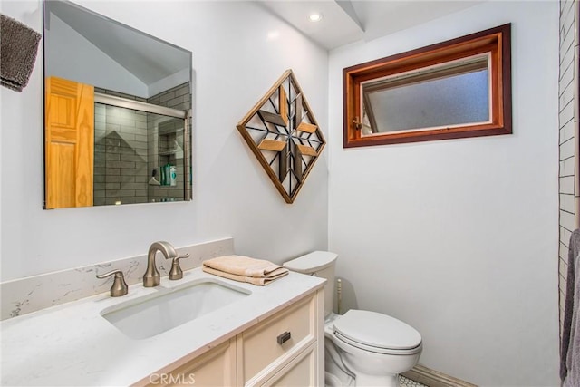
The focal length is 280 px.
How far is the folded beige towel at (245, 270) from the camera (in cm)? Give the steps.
Edges: (204, 261), (282, 277)
True span ≈ 33.7 cm
Span in the image = √((282 − 204)² + (277 − 261)²) = 80 px
Depth = focal length × true span ÷ span in the image = 280 × 33.7 ÷ 80 = 118.0 cm
